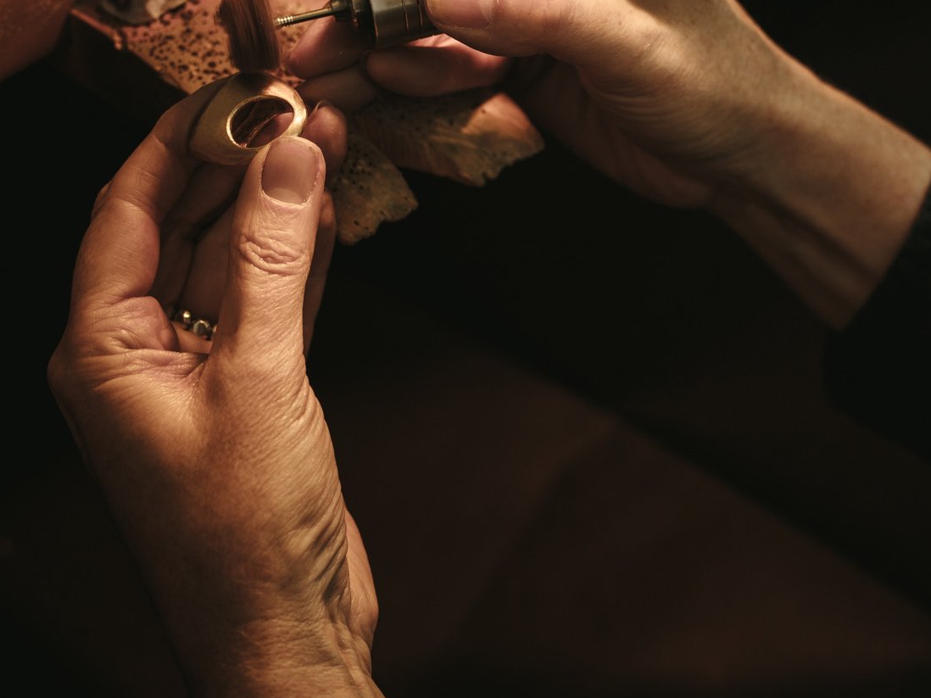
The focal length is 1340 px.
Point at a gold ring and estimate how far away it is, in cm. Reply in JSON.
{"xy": [243, 118], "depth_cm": 34.8}
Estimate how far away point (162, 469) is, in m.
0.312
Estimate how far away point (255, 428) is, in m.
0.315
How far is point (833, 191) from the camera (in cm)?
41.5
